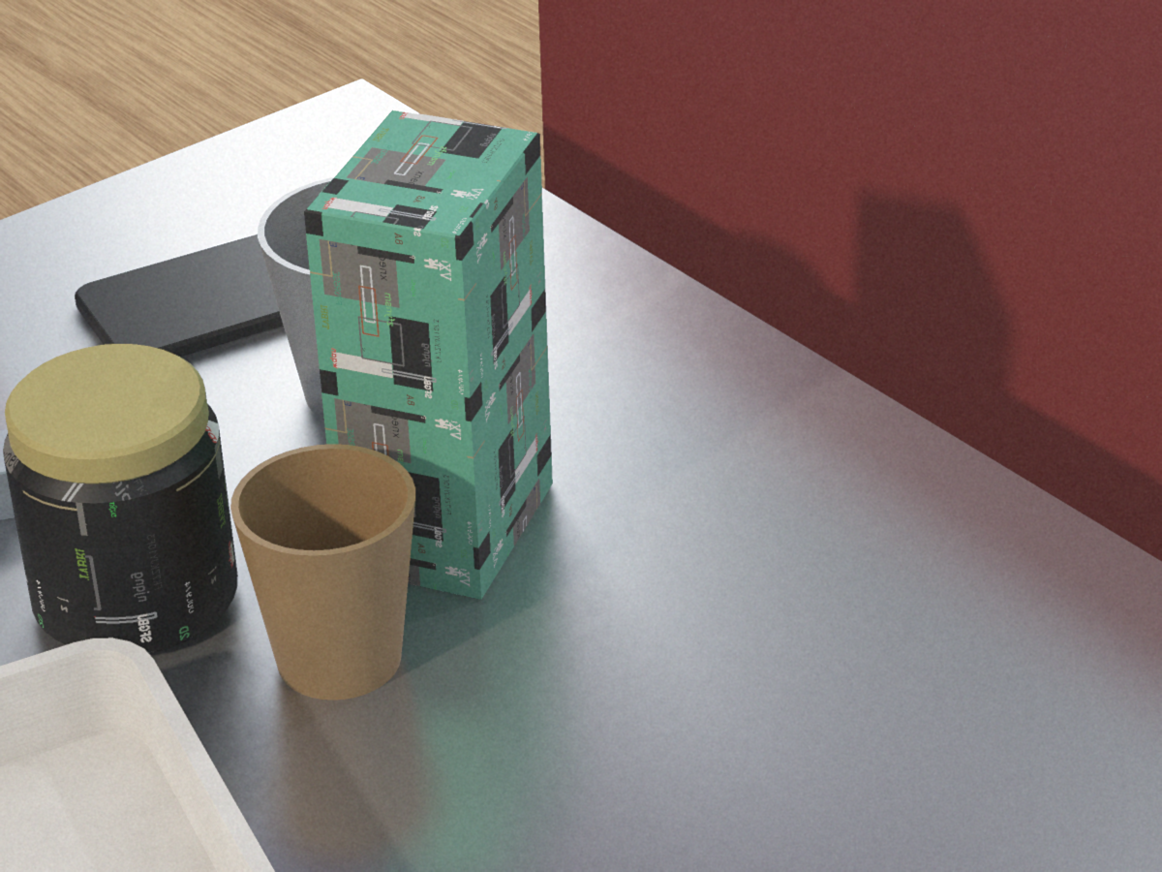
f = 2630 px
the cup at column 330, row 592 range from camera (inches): 38.6
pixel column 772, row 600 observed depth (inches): 41.9
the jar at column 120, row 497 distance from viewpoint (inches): 39.1
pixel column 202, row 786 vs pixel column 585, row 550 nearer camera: pixel column 202, row 786
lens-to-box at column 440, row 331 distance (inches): 39.2
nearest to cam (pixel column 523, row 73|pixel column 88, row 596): pixel column 88, row 596
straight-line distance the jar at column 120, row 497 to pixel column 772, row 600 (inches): 10.4
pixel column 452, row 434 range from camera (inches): 40.3
